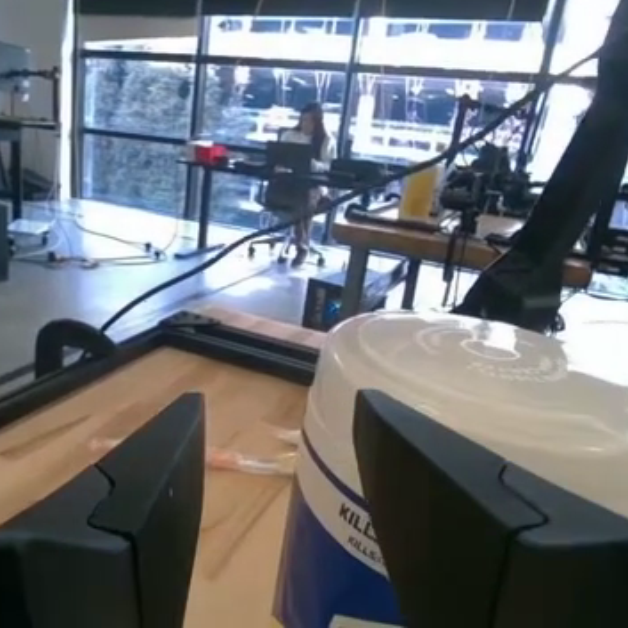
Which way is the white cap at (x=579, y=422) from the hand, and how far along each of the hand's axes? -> right: 76 millimeters / down: 19 millimeters / forward: 28 millimeters
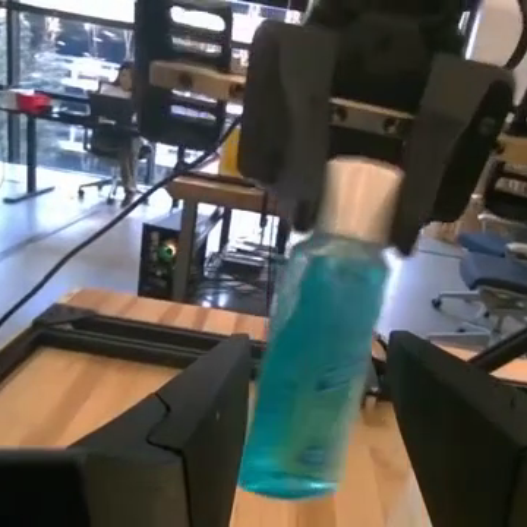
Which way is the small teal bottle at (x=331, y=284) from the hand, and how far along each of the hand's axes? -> right: 2 millimeters / up: 13 millimeters / forward: 9 millimeters
